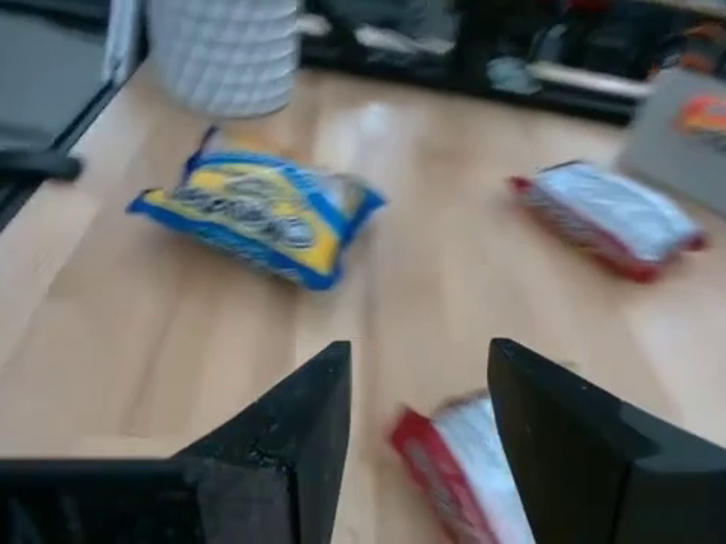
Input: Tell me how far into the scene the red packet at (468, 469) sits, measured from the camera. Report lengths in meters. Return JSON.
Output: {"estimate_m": 0.204}
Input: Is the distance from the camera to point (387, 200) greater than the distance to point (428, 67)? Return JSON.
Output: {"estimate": false}
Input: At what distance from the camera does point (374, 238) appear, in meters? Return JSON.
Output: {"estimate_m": 0.358}
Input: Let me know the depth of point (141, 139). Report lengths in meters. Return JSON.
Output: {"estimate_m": 0.397}
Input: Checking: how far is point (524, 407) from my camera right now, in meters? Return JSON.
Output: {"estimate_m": 0.085}
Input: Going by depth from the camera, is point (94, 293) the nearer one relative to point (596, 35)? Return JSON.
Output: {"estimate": true}
